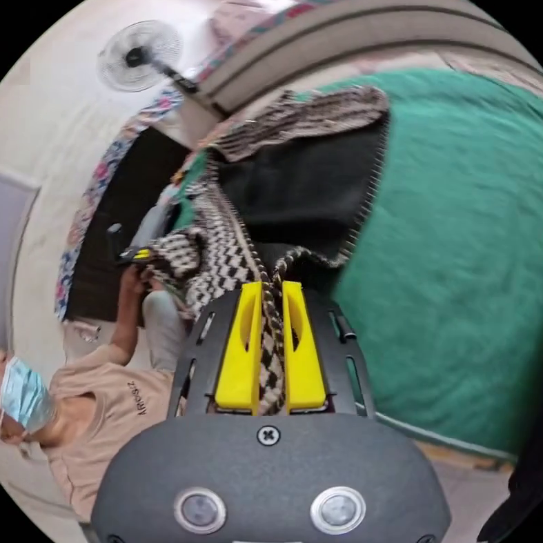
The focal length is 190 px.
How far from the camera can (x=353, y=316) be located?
1.317 ft

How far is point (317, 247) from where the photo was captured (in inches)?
20.25

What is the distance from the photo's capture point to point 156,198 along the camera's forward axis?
6.524 feet

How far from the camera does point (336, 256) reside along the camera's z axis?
0.471 m

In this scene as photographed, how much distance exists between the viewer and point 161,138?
6.006 feet

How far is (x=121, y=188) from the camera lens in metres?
1.655

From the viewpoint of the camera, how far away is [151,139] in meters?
1.736

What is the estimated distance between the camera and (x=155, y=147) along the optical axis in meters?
1.812
